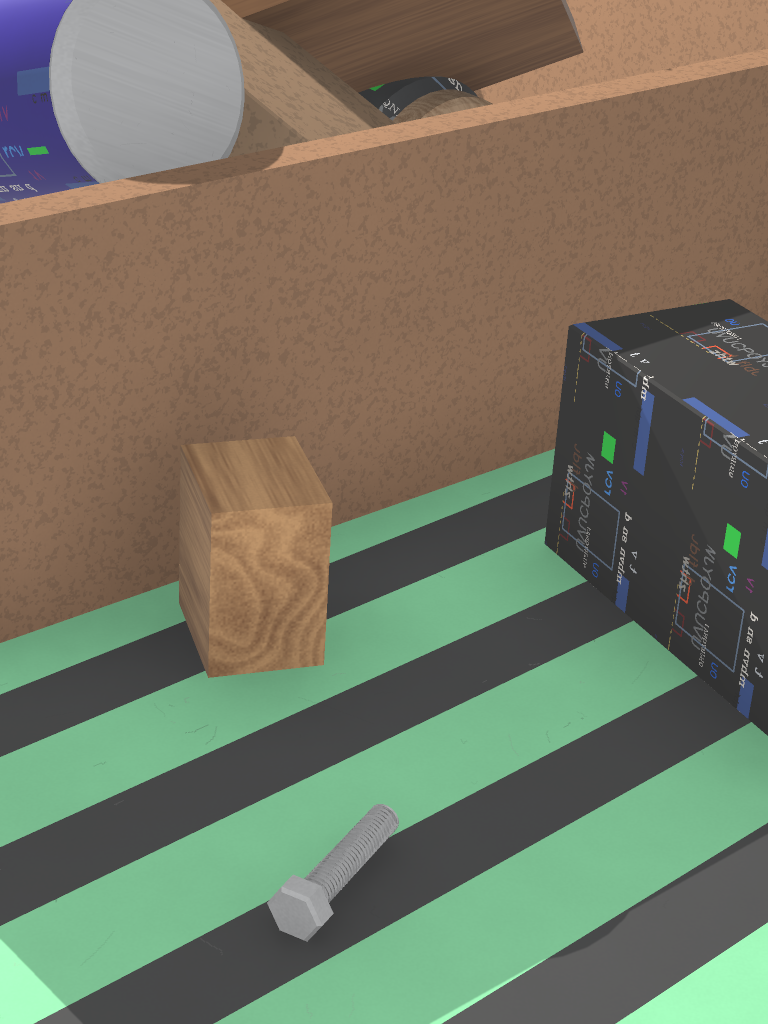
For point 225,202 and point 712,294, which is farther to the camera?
point 712,294

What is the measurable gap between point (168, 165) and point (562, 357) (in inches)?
6.13

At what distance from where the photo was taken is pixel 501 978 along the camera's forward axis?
0.438m

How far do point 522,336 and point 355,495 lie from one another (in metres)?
0.077

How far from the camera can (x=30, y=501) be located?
53.3 centimetres

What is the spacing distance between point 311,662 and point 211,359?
0.291 feet

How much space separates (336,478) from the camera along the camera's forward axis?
60.8 centimetres

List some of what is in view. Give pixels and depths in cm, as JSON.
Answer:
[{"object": "bolt", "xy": [329, 876], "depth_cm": 45.1}]

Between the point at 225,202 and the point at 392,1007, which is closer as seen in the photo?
the point at 392,1007

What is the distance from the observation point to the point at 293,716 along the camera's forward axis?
52.3 centimetres

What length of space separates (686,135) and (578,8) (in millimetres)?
202

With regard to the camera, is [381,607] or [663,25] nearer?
[381,607]

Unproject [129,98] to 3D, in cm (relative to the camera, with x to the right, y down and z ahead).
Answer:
(-7.1, -11.6, 55.9)

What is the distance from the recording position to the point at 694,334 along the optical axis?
1.888 feet

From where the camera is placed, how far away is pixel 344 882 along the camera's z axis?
0.456 meters

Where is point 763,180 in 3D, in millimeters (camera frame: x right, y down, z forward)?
(131, -115, 688)

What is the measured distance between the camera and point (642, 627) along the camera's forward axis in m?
0.571

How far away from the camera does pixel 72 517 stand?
54.5cm
